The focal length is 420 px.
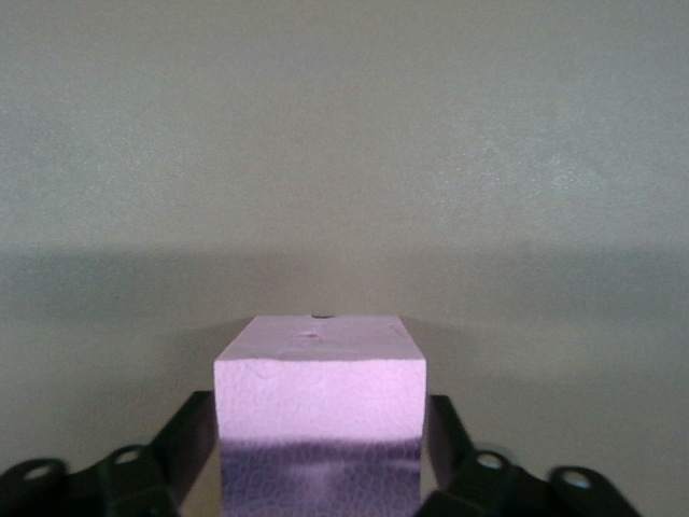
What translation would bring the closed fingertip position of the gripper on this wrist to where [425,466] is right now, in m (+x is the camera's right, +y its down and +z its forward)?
(0.045, 0.027, 0.018)

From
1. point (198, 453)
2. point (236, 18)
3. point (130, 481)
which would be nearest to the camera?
point (130, 481)

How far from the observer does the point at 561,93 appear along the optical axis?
0.168 metres

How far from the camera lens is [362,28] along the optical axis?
164mm

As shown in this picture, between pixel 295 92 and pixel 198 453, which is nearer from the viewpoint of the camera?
pixel 198 453

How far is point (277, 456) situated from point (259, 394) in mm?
18

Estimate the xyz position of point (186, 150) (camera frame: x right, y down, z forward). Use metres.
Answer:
(-0.065, -0.046, 0.168)

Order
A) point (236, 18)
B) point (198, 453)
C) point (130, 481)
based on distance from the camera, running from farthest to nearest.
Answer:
point (236, 18), point (198, 453), point (130, 481)

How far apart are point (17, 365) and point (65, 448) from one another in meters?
0.041

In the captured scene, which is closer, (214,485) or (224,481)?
(224,481)

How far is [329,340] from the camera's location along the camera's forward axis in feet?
0.440

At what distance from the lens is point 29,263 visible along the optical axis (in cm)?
17.1

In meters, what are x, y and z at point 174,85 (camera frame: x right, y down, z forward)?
(-0.069, -0.071, 0.165)

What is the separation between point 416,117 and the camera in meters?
0.168

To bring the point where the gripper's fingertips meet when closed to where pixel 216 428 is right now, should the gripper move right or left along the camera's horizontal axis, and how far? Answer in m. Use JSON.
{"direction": "left", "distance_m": 0.040}

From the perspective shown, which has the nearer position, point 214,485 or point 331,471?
point 331,471

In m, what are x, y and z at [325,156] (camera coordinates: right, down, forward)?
(-0.009, -0.043, 0.169)

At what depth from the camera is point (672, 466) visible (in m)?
0.184

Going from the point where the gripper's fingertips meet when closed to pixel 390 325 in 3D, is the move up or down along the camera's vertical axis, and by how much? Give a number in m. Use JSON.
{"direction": "up", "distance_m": 0.038}

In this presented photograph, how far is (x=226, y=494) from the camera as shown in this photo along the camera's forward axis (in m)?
0.115

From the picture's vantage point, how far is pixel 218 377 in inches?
4.37

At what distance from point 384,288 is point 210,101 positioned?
10.3 centimetres

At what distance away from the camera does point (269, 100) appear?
6.56 inches

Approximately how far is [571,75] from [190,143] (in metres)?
0.157

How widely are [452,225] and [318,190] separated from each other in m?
0.057

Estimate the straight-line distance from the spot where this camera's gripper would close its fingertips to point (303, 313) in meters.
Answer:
0.043

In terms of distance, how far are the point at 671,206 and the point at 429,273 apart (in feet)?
0.346
